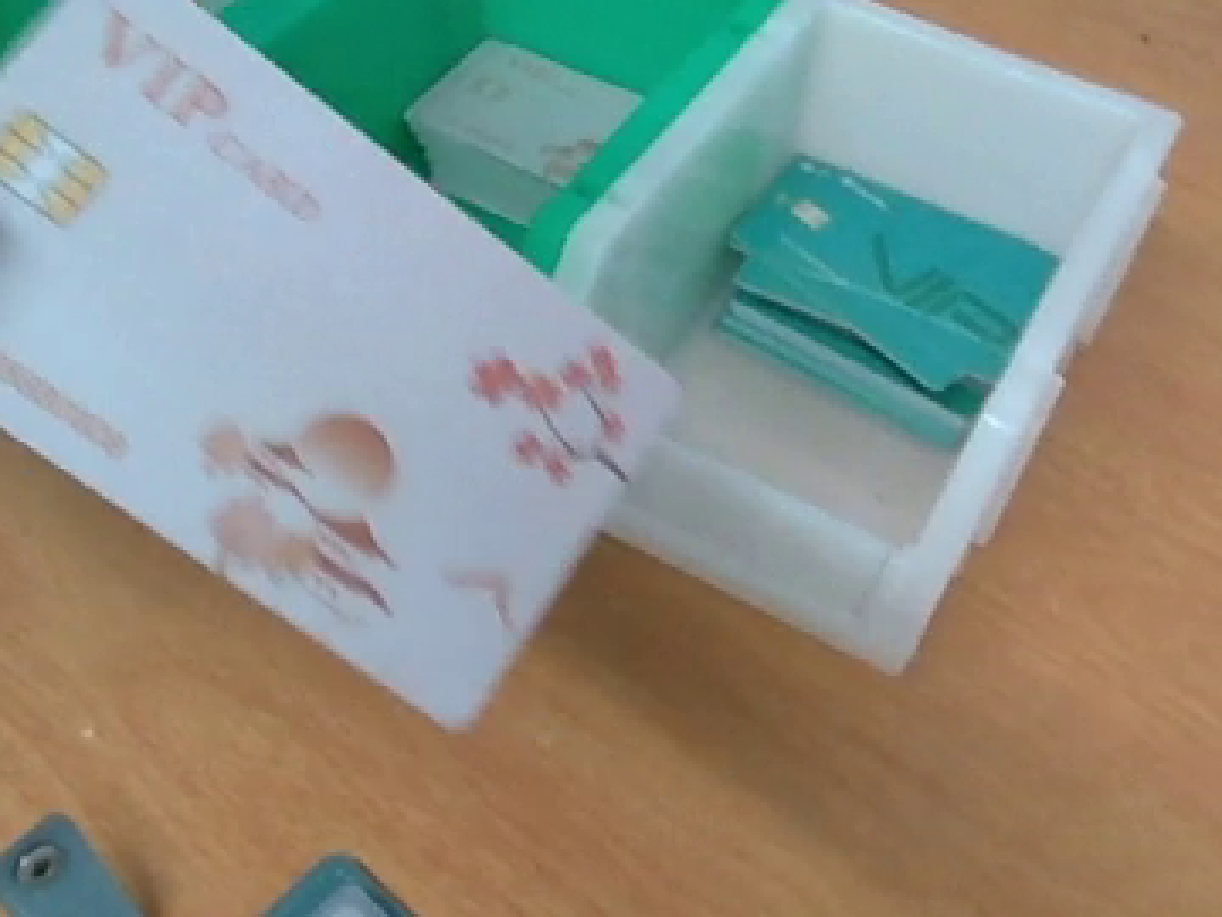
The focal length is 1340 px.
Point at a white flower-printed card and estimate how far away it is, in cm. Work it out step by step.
Pixel: (212, 307)
Edge pixels: (144, 520), (390, 157)
Apparent size = sqrt((390 - 144)**2 + (520 - 157)**2) = 439 px
Real size ~ 5.2 cm
Depth = focal length * real size / apparent size = 1340 * 5.2 / 439 = 15.9 cm
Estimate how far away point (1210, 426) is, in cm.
41.4
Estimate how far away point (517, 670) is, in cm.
35.0
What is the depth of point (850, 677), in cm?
35.5
